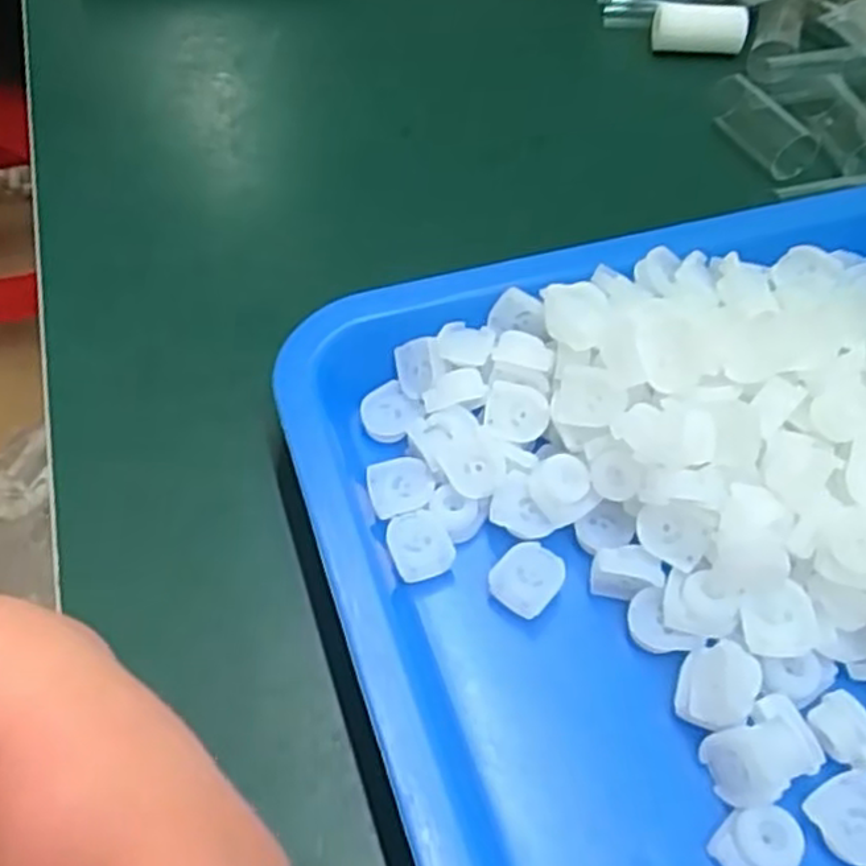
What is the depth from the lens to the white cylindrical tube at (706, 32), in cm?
42.1
